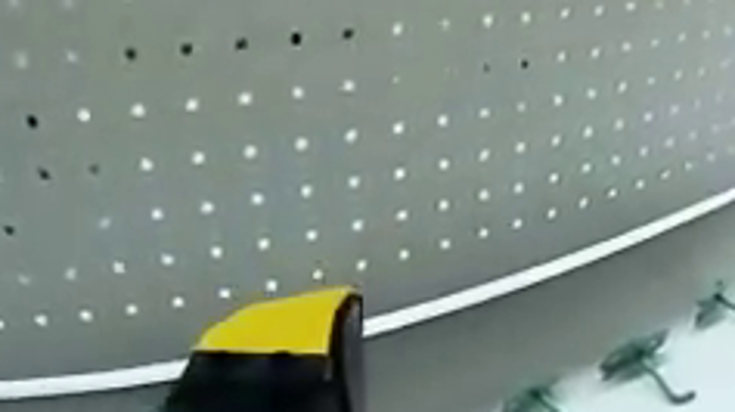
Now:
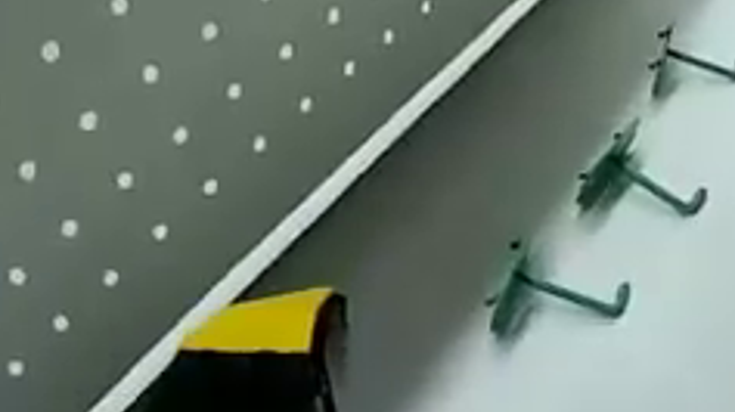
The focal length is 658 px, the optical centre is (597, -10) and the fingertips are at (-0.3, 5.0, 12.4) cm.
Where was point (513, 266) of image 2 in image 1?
[533, 387]
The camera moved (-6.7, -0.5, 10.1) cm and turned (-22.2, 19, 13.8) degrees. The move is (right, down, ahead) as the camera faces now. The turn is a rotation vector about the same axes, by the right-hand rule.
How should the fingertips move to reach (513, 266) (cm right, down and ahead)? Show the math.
In image 1: (533, 387)
Lens distortion: too large to triangulate
Depth by eye ≈ 21.9 cm
Right of the camera ≈ -3.0 cm
Down from the camera ≈ 9.9 cm
From the fingertips = (right, down, depth) - fingertips = (-3.0, 9.9, 21.9) - (-0.3, 5.0, 12.4) = (-2.7, 4.9, 9.5) cm
Would the fingertips close on that exact spot? no
